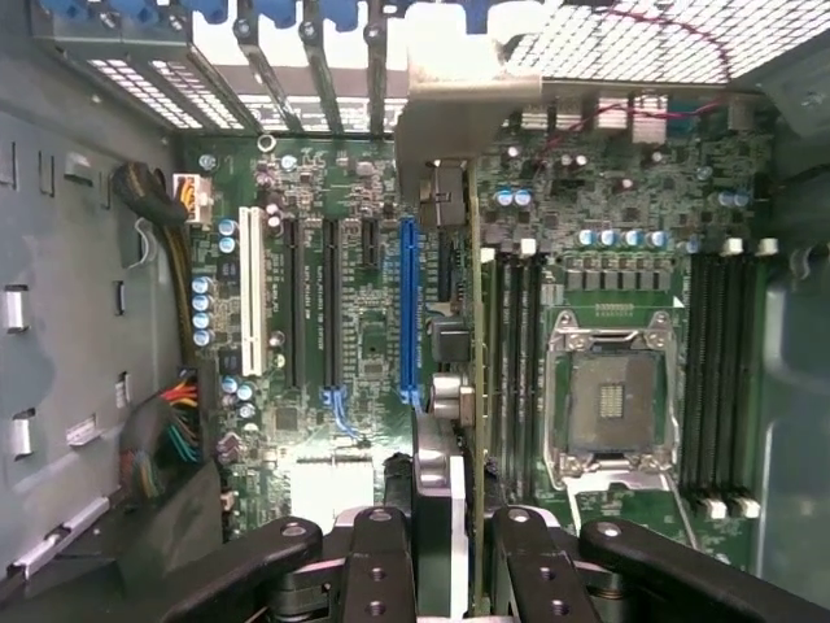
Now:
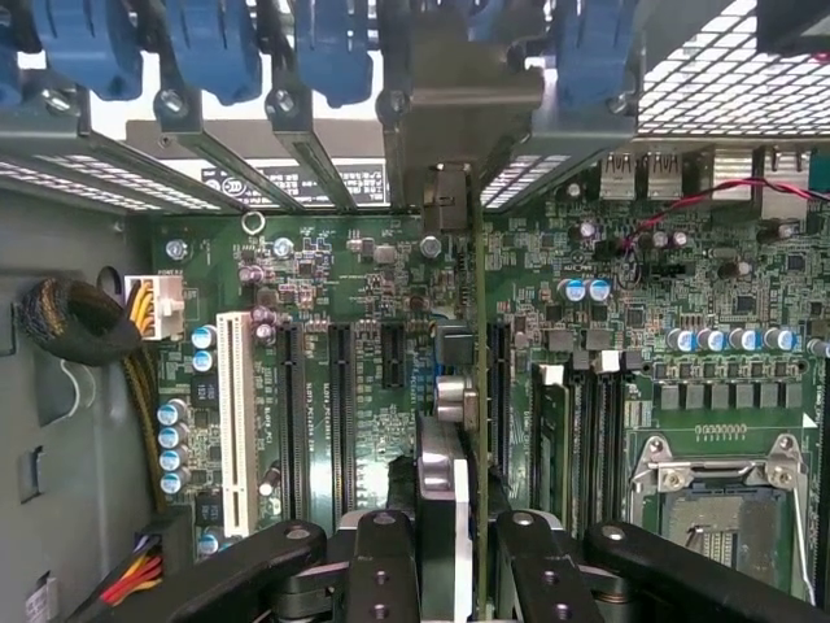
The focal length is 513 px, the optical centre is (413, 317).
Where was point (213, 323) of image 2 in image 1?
[235, 217]
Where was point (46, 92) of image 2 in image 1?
[171, 17]
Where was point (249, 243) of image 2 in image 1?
[263, 158]
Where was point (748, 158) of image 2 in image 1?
[625, 99]
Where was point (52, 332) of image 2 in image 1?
[137, 194]
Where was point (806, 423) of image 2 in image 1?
[676, 304]
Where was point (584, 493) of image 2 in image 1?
[511, 354]
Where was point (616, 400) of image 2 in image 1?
[535, 281]
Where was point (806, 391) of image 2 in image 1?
[675, 279]
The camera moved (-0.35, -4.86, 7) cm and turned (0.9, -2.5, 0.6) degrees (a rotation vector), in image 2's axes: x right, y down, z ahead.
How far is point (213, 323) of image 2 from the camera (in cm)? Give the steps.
Same point in image 1: (235, 217)
Lens distortion: small
Without the rotation = (235, 217) rotated by (-0.9, 2.5, -0.6) degrees = (259, 228)
Parallax in y = 228 - 323 = -95 px
Pixels from centre = 228 - 317 = -89 px
Depth = (focal length * move down - pixels from centre * move ahead) / parallax = (513 * (-4.86) - (-89) * 7) / (-95) = (-2493.18 - (-623)) / (-95) = -1870.18 / (-95) = 19.7 cm
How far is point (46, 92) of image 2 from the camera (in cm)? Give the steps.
Same point in image 1: (171, 17)
Lens distortion: small
Without the rotation = (171, 17) rotated by (-0.9, 2.5, -0.6) degrees = (197, 36)
Parallax in x = 197 - 46 = 151 px
Pixels from centre = 197 - 413 = -216 px
Depth = (focal length * move right - pixels from centre * move ahead) / parallax = (513 * (-0.35) - (-216) * 7) / 151 = (-179.55 - (-1512)) / 151 = 1332.45 / 151 = 8.8 cm
